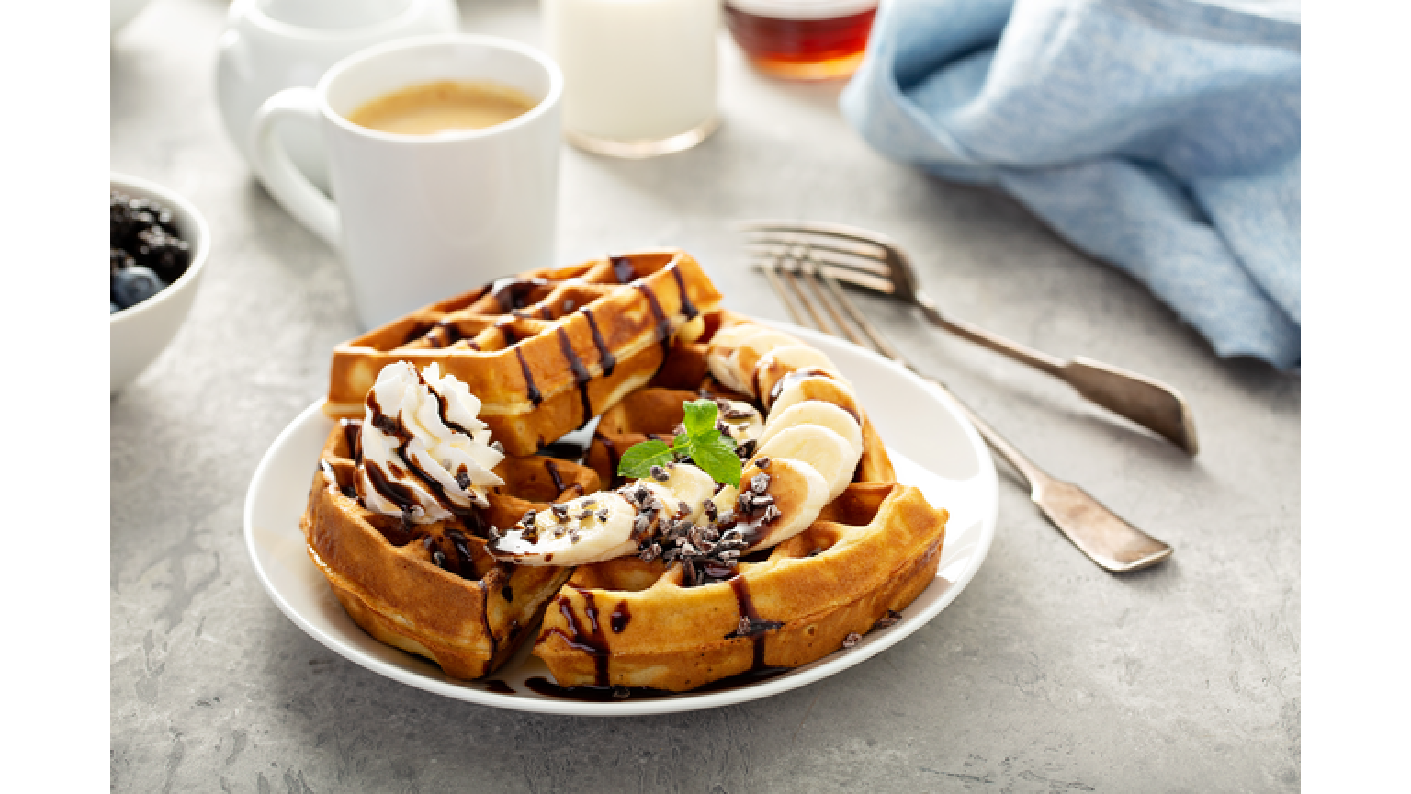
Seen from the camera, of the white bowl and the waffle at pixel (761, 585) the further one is the white bowl.
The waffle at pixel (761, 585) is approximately 11.7 centimetres in width.
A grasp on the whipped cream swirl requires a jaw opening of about 4.8 centimetres.
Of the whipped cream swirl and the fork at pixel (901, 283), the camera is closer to the whipped cream swirl.
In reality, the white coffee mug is 11.0 centimetres wide.
